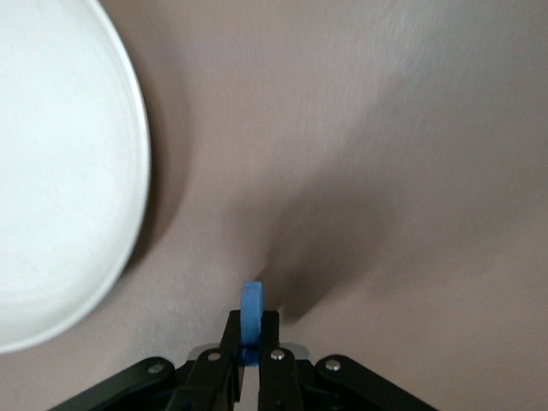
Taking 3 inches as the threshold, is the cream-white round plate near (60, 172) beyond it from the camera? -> yes
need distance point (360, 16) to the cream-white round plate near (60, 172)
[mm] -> 166 millimeters
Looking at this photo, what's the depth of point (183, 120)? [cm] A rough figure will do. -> 16 centimeters
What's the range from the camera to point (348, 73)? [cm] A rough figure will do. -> 15 centimeters
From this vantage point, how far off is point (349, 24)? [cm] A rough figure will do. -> 15 centimeters
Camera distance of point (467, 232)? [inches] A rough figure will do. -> 6 inches
